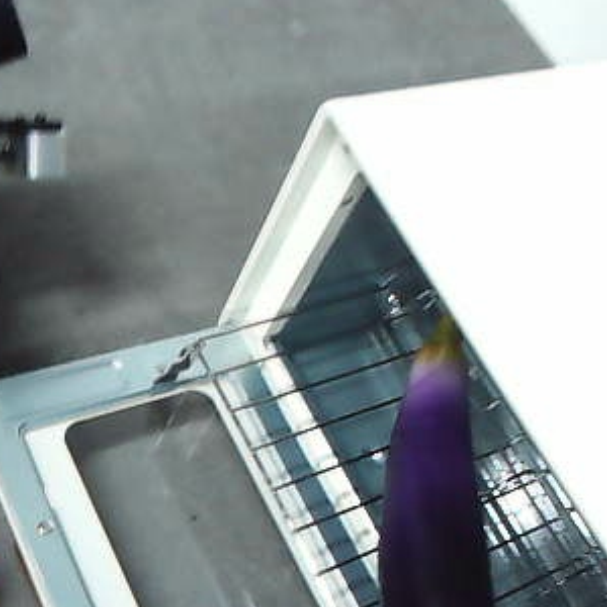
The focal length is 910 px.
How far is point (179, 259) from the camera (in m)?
0.598
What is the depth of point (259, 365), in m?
0.520
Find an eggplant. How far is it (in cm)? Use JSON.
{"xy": [431, 531], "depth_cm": 41.8}
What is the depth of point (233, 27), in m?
0.728
